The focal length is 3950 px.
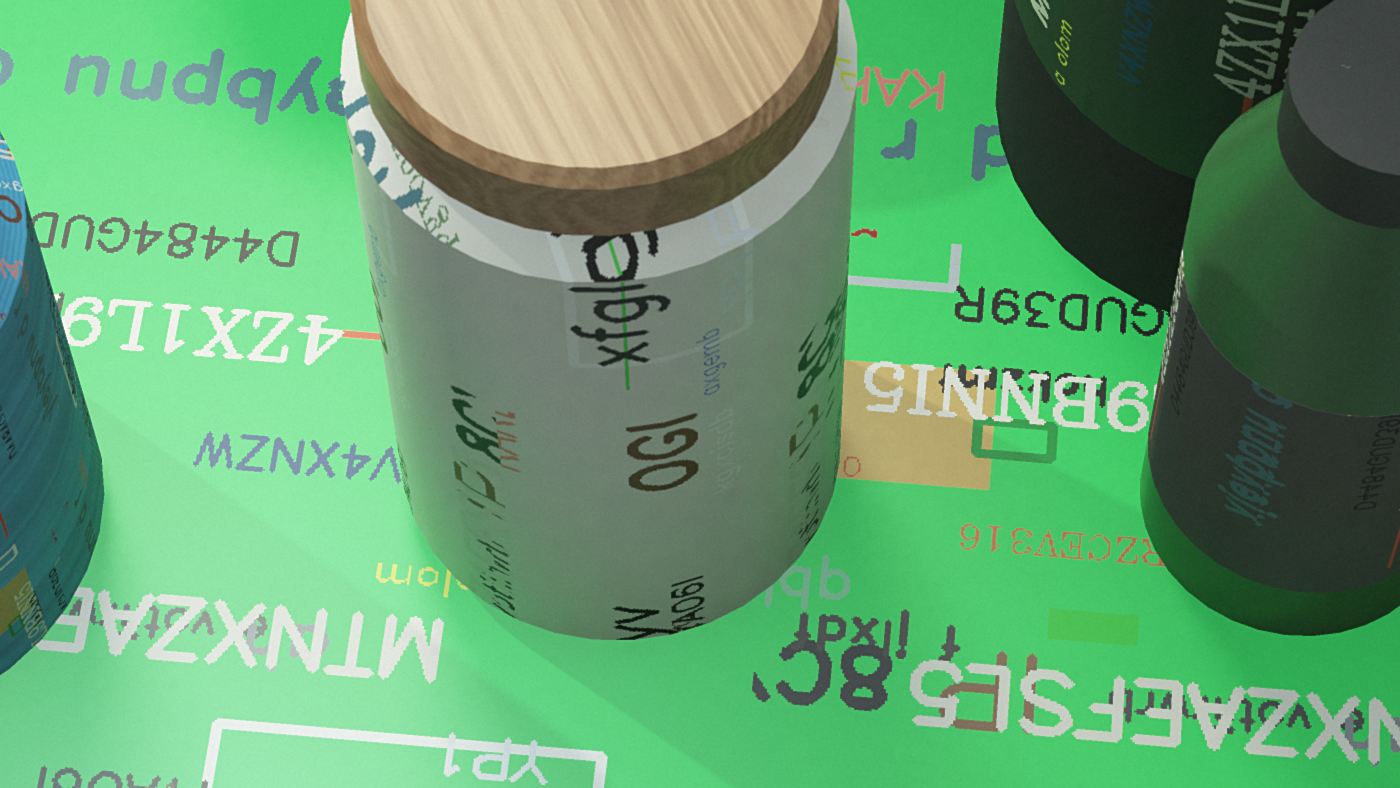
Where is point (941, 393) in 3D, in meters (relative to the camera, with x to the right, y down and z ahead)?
(0.039, 0.000, 0.629)

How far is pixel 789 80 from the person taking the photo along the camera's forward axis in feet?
1.65

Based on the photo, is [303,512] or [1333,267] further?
[303,512]

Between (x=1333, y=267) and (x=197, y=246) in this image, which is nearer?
(x=1333, y=267)

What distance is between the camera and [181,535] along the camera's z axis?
0.62m

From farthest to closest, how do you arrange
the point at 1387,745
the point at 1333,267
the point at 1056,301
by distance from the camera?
1. the point at 1056,301
2. the point at 1387,745
3. the point at 1333,267

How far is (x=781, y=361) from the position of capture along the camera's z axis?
21.57 inches

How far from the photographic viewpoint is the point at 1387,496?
569 mm

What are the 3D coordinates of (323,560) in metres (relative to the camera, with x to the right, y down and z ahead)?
(-0.059, 0.026, 0.616)

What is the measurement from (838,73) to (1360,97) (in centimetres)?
6.8

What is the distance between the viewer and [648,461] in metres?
0.55

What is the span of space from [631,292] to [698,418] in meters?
0.04

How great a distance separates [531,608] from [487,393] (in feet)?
0.21

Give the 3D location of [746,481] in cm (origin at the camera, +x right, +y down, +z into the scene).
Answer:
(0.7, 1.3, 57.0)

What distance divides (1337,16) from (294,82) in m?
0.20

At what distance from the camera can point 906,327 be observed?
63.5cm

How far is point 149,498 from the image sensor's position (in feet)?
2.04

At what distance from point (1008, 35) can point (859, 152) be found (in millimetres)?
36

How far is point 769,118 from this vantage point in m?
0.50

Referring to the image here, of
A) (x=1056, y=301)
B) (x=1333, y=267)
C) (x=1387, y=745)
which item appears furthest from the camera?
(x=1056, y=301)

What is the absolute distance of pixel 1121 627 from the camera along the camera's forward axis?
1.997 ft

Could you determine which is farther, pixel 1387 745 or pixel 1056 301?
pixel 1056 301
